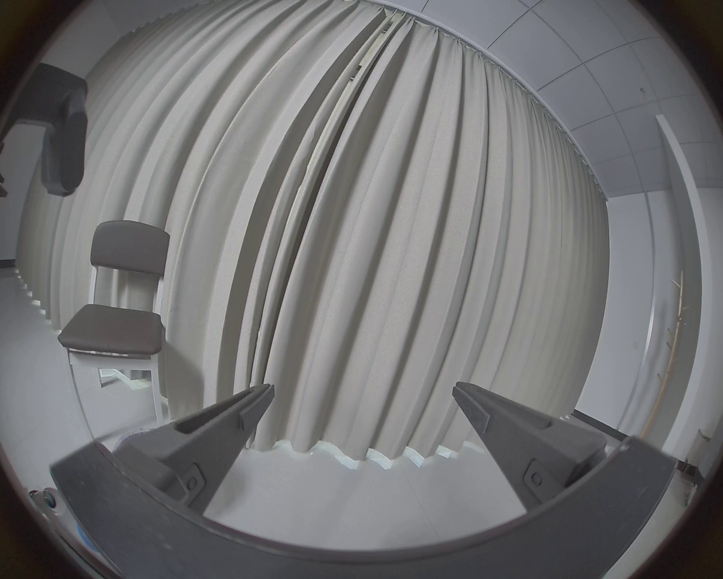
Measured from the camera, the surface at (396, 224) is 28.3 inches away.
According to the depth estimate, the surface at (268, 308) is 23.3 inches from the camera.
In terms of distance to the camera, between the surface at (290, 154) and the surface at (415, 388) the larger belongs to the surface at (415, 388).
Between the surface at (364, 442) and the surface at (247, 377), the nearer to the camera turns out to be the surface at (247, 377).
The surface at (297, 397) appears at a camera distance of 28.4 inches.
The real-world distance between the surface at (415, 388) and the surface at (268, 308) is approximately 26.0 inches.
